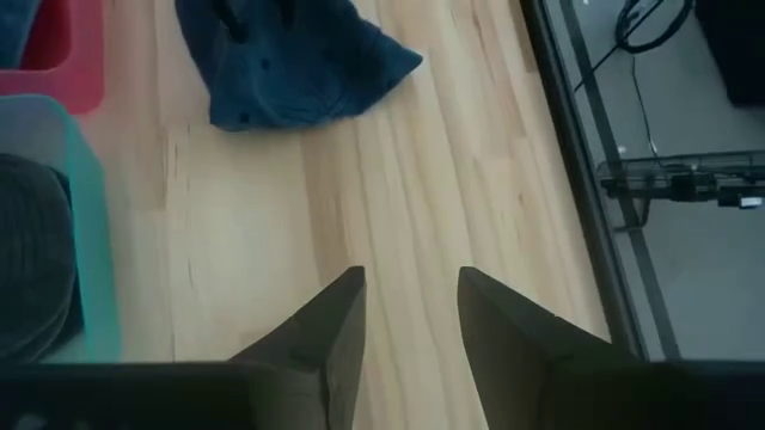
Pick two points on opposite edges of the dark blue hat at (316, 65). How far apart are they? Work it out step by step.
Actual size ≈ 19.3 cm
Edge pixels: (197, 65), (417, 65)
Apparent size = 417 - 197 = 220 px
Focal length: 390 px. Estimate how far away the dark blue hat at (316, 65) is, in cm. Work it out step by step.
Depth = focal length × actual size / apparent size = 390 × 19.3 / 220 = 34.2 cm
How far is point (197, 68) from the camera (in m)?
0.334
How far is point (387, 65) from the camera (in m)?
0.344
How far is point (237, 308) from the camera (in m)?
0.301
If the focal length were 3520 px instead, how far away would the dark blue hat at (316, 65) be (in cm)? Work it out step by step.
Depth = focal length × actual size / apparent size = 3520 × 19.3 / 220 = 308.8 cm
